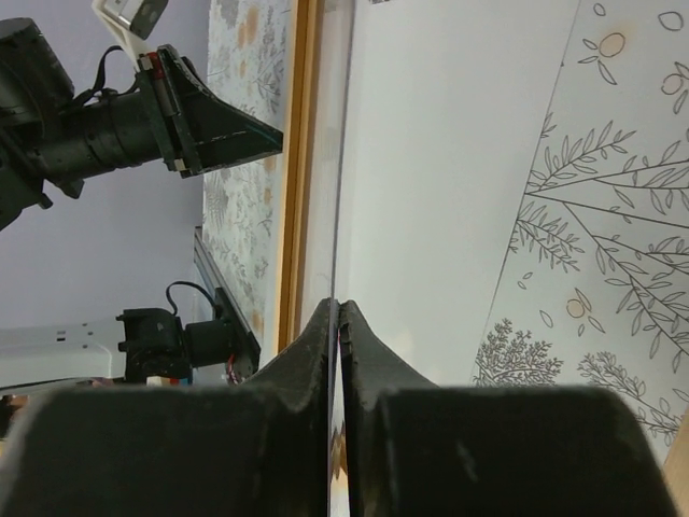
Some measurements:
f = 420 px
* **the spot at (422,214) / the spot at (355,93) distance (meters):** 0.113
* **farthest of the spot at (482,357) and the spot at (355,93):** spot at (355,93)
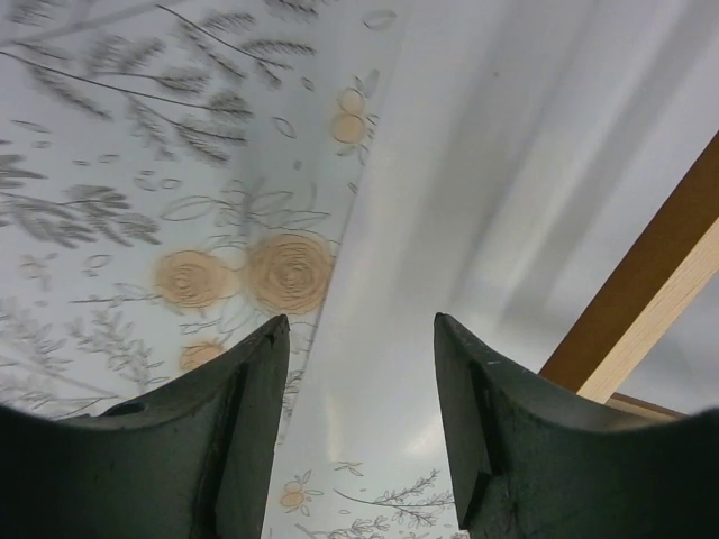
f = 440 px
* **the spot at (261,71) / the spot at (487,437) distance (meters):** 0.138
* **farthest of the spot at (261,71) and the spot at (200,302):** spot at (200,302)
